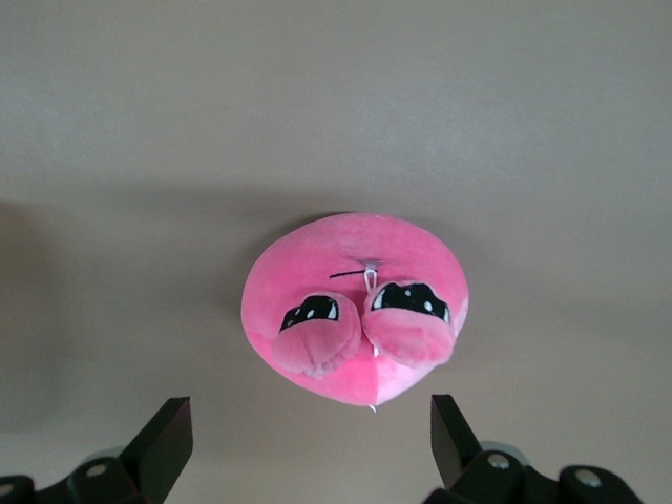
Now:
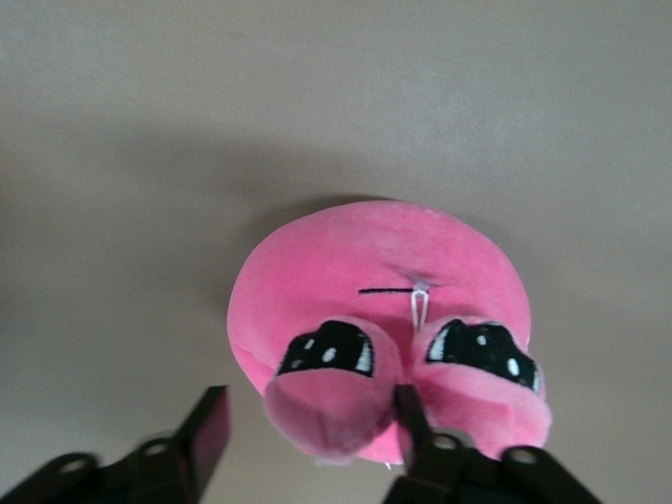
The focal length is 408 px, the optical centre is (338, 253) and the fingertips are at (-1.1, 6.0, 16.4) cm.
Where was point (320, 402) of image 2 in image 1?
[306, 339]
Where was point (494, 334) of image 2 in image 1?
[416, 289]
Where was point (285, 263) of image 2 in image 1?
[276, 264]
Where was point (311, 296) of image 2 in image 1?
[297, 285]
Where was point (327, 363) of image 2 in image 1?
[309, 318]
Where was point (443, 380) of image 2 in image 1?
[382, 318]
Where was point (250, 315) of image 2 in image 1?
[257, 307]
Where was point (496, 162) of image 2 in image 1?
[431, 173]
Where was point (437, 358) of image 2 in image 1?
[378, 307]
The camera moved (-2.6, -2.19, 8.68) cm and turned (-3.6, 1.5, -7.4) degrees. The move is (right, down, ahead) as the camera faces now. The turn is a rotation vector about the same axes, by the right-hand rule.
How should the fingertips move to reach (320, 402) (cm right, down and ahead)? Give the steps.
In image 1: (306, 339)
Lens distortion: small
Without the rotation = (306, 339) rotated by (3.6, -1.5, 7.4) degrees = (287, 307)
Parallax in y = 307 - 402 = -95 px
Pixels from centre = 307 - 253 = 54 px
Depth = (focal length · move down - pixels from centre · move ahead) / parallax = (408 · (-2.19) - 54 · 8.68) / (-95) = (-893.52 - 468.72) / (-95) = -1362.24 / (-95) = 14.3 cm
Right of the camera = (x - centre x) · depth / focal length = (320 - 338) · 14.3 / 408 = -0.6 cm
Down from the camera = (y - centre y) · depth / focal length = (402 - 253) · 14.3 / 408 = 5.2 cm
Offset = (right, down, depth) - fingertips = (-0.6, 5.2, 14.3) - (-1.1, 6.0, 16.4) = (0.5, -0.8, -2.1) cm
Would the fingertips close on that exact spot? yes
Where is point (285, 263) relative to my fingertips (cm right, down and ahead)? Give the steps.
In image 1: (276, 264)
Lens distortion: small
Without the rotation = (276, 264) rotated by (3.6, -1.5, 7.4) degrees = (266, 230)
Parallax in y = 230 - 263 = -33 px
Pixels from centre = 230 - 253 = -23 px
Depth = (focal length · move down - pixels from centre · move ahead) / parallax = (408 · (-2.19) - (-23) · 8.68) / (-33) = (-893.52 - (-199.64)) / (-33) = -693.88 / (-33) = 21.0 cm
Right of the camera = (x - centre x) · depth / focal length = (285 - 338) · 21.0 / 408 = -2.7 cm
Down from the camera = (y - centre y) · depth / focal length = (263 - 253) · 21.0 / 408 = 0.5 cm
Offset = (right, down, depth) - fingertips = (-2.7, 0.5, 21.0) - (-1.1, 6.0, 16.4) = (-1.6, -5.5, 4.6) cm
Would the fingertips close on that exact spot? no
